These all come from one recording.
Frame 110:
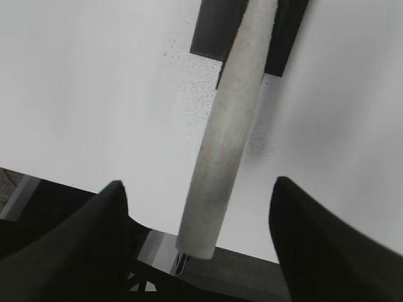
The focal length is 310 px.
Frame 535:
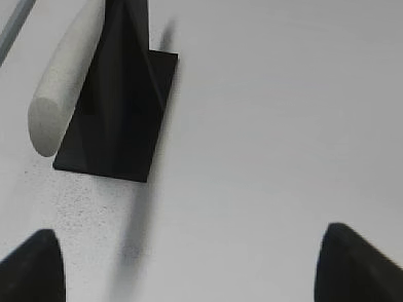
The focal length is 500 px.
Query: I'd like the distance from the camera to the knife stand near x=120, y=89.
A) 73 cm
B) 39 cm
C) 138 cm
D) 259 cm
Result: B
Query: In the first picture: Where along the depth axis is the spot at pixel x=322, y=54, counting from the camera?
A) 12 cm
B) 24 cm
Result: B
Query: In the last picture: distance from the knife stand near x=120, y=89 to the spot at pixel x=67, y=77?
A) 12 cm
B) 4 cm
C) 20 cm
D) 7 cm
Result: A
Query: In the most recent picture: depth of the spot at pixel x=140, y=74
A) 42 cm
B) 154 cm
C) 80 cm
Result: A
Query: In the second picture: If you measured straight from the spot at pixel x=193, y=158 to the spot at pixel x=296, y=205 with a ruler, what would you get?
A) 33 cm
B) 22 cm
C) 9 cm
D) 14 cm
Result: C
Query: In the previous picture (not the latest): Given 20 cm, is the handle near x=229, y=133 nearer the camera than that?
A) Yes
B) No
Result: A
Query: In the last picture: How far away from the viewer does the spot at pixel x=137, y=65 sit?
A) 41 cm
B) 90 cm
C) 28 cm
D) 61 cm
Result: A
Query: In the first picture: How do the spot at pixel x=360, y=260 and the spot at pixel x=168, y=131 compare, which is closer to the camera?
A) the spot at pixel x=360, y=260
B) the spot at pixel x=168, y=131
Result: A
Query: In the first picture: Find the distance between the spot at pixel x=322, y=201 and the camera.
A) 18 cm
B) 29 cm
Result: B
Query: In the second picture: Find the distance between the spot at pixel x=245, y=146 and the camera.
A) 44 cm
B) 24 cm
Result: A
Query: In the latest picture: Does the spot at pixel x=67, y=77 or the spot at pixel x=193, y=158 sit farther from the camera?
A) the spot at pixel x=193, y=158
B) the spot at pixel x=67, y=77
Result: A
